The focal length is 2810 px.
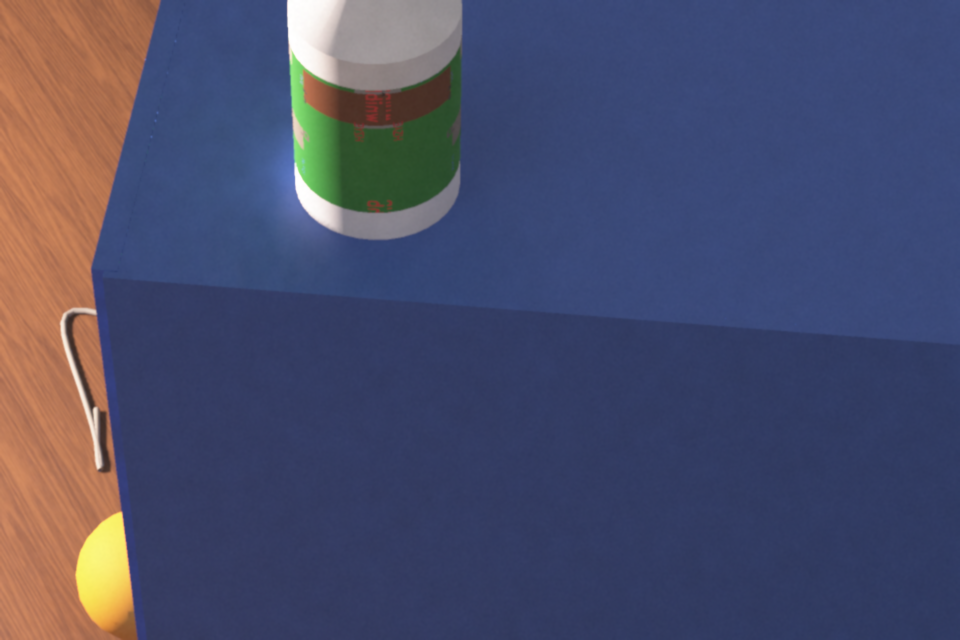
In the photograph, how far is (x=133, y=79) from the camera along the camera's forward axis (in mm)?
1905

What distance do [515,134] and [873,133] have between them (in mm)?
148

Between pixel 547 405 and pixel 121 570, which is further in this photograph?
pixel 121 570

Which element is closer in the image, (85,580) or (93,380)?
(85,580)

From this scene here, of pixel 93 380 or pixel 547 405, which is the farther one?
pixel 93 380

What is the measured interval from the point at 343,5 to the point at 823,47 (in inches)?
9.77

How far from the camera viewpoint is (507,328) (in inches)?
43.18

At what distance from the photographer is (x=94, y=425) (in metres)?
1.692

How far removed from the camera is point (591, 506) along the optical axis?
46.16 inches

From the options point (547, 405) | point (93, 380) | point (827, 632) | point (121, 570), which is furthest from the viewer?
point (93, 380)

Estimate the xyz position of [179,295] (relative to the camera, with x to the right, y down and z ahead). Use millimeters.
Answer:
(-118, -10, 1101)

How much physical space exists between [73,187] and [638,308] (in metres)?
0.817

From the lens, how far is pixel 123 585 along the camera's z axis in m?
1.540

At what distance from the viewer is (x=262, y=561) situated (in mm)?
1221

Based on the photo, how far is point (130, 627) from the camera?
1.549 m

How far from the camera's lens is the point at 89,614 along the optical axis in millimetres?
1564

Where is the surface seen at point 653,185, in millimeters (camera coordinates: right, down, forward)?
(70, -54, 1136)

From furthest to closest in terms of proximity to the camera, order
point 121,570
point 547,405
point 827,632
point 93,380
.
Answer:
point 93,380, point 121,570, point 827,632, point 547,405

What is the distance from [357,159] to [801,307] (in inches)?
7.15

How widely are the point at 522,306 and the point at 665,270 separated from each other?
0.060m

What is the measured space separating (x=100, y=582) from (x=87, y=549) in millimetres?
24

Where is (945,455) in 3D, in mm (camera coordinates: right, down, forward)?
(187, 54, 1128)

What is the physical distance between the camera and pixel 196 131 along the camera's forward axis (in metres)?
1.154
